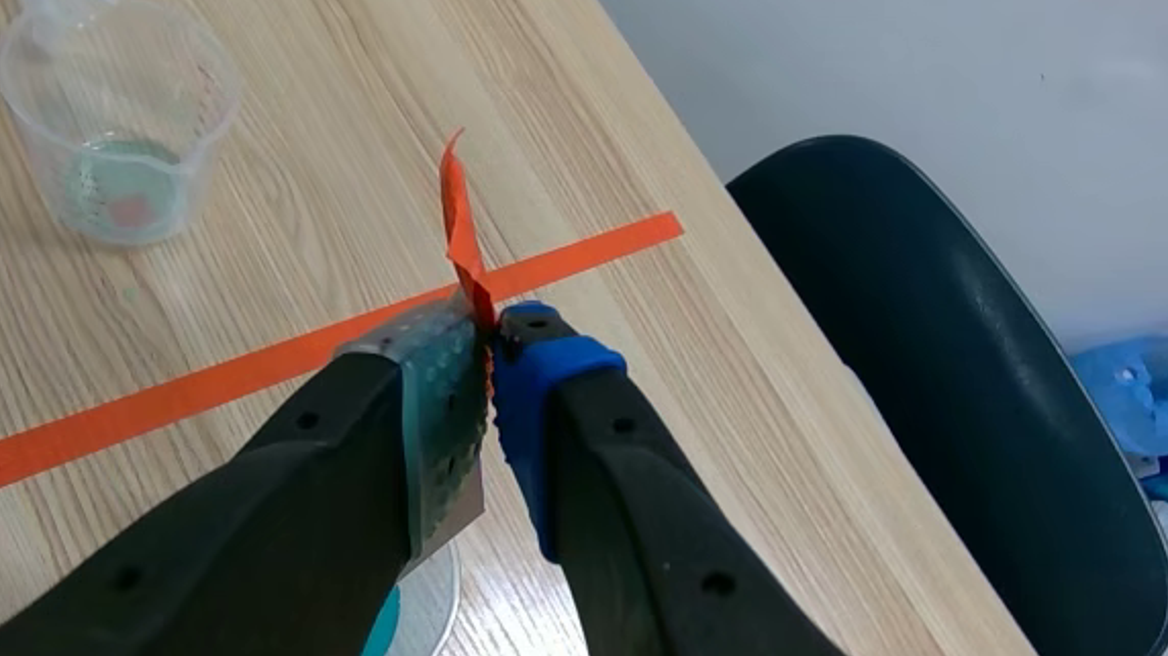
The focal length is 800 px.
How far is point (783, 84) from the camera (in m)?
1.135
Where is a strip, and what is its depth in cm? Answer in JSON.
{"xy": [21, 454], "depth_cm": 33.4}
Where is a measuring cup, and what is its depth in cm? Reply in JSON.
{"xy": [121, 90], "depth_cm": 42.5}
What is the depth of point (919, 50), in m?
1.064
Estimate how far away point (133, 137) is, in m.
0.414
